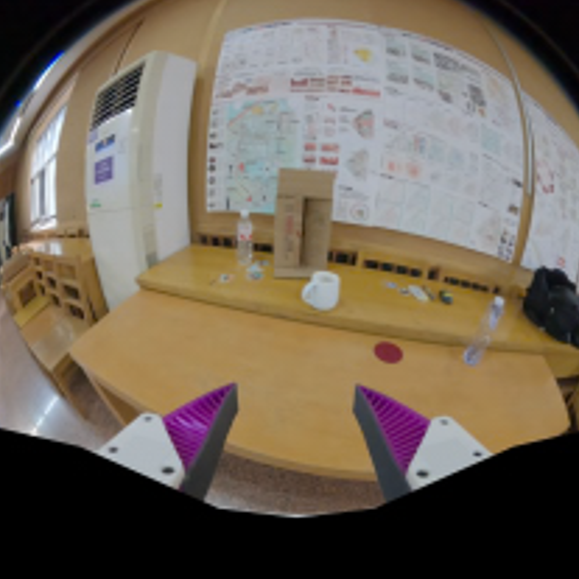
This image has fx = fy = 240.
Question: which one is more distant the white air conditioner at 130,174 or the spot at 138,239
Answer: the spot at 138,239

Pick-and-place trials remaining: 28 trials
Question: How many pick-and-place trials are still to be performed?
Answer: There are 28 trials remaining.

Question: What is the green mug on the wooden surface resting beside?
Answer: The mug is white rather than green, and it rests near a brown cardboard object.

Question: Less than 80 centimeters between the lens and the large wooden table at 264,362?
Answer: yes

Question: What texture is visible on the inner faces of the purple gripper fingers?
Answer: Parallel ridges

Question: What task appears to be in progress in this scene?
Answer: Possibly tabletop object manipulation with a gripper

